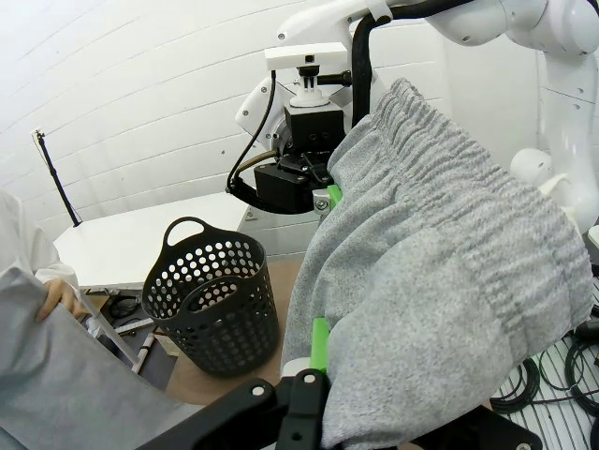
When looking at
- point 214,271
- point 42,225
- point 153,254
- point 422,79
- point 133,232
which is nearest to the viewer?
point 214,271

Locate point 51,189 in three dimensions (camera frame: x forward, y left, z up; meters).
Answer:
(1.882, 1.699, 0.271)

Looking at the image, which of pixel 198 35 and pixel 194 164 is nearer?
pixel 198 35

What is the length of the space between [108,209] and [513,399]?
219.5cm

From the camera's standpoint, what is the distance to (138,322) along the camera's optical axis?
2.093m

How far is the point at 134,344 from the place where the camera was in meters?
2.015

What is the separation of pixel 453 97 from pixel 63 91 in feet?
7.180

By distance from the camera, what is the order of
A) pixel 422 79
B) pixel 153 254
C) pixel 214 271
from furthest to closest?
pixel 422 79, pixel 153 254, pixel 214 271

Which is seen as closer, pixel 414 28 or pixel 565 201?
pixel 565 201

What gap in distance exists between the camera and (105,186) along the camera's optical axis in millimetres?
1839

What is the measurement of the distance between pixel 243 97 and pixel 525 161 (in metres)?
1.350

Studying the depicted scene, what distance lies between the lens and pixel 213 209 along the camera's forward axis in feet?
4.172

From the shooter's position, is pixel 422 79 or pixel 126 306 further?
pixel 126 306

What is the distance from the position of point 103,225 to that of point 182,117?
68.0 cm

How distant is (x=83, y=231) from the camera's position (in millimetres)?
1457

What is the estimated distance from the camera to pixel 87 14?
1.338 meters

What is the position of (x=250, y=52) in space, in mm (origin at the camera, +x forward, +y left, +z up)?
(1486, 232, 857)

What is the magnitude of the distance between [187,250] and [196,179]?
117.9 centimetres

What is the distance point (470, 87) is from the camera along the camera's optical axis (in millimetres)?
1447

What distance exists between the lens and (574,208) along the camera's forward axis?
0.434 meters

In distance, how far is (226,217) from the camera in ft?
3.926

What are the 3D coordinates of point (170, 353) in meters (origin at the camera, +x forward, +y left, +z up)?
(1.771, 0.734, -0.718)

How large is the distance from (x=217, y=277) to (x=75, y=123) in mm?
1674
